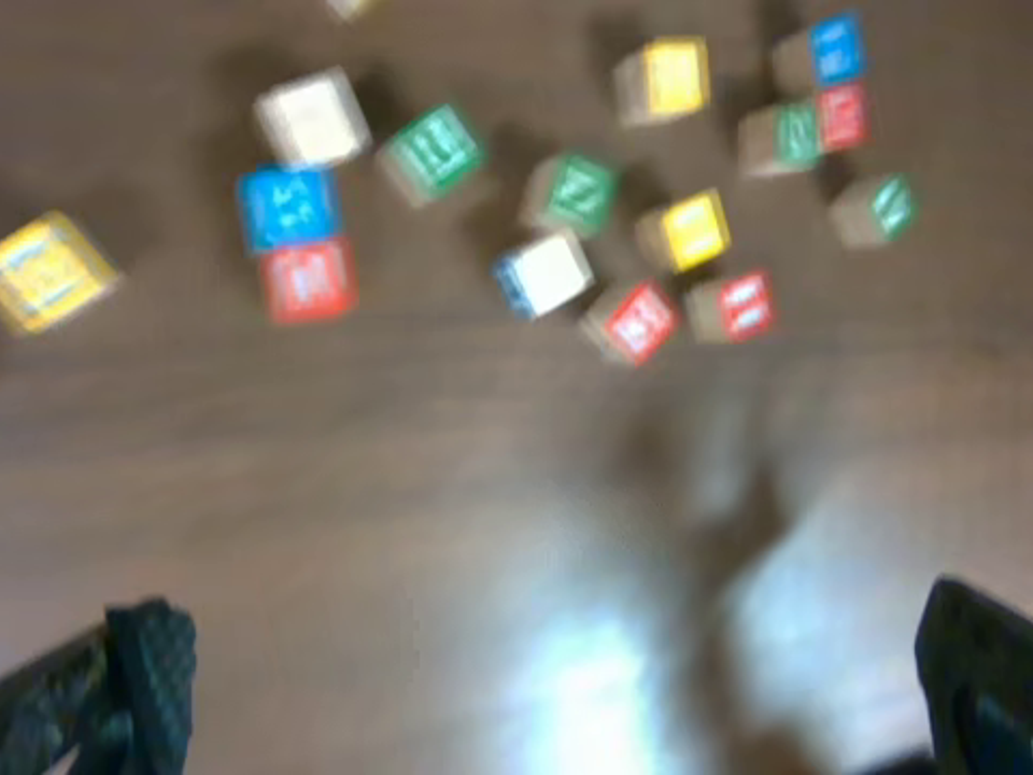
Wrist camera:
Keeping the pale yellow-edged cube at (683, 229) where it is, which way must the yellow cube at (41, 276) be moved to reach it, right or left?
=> Right.
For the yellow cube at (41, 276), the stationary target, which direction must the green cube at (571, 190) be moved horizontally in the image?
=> Left.
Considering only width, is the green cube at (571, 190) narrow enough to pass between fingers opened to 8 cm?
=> Yes.
